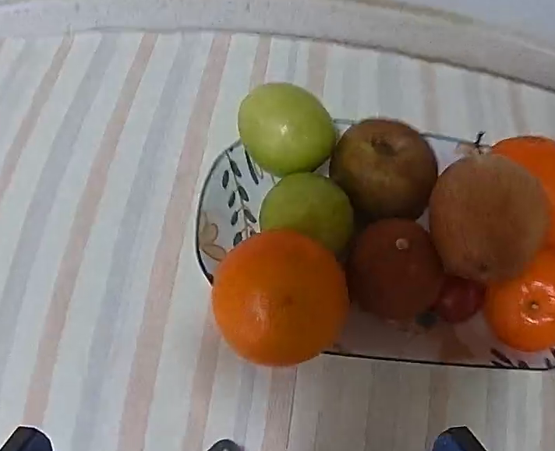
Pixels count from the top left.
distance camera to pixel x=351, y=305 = 11 inches.
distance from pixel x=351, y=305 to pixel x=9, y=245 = 9 inches.
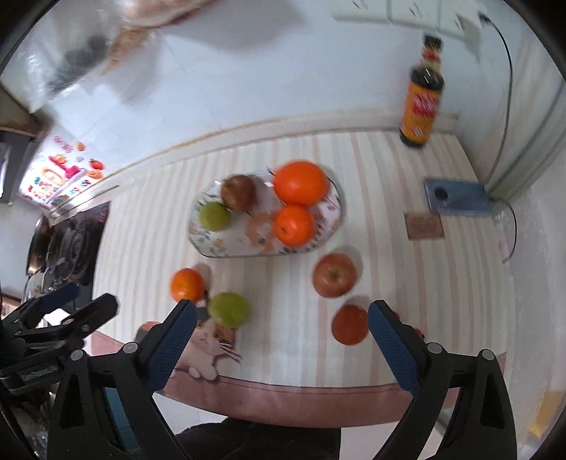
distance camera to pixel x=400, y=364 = 3 inches.
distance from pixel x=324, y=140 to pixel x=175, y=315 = 17 inches.
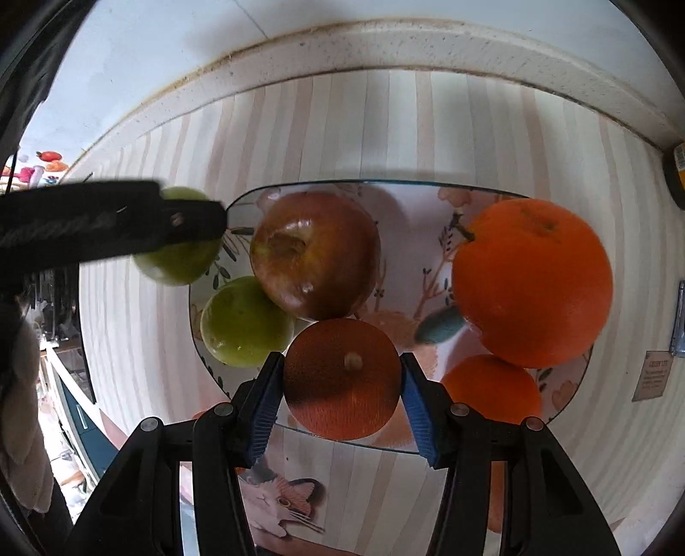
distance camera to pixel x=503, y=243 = 3 inches.
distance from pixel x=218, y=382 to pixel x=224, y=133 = 8 inches.
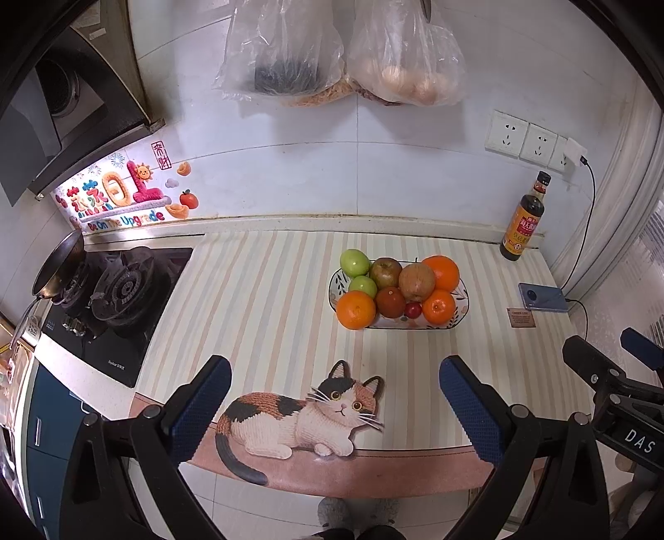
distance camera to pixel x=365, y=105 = 15 inches.
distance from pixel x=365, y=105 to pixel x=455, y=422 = 22 inches.
